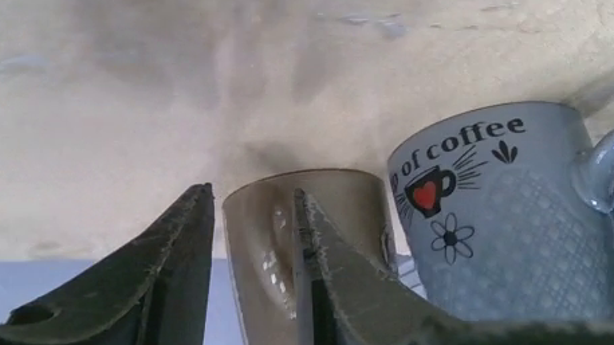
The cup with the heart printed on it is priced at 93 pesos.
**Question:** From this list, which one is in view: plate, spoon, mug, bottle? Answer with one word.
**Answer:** Mug

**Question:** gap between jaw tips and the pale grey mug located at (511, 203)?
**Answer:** about 0.080 meters

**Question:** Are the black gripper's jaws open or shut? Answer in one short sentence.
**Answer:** The gripper's jaws are open.

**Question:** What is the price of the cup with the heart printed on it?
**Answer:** 93 pesos

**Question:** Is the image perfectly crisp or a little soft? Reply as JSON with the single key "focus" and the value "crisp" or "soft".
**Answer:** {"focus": "soft"}

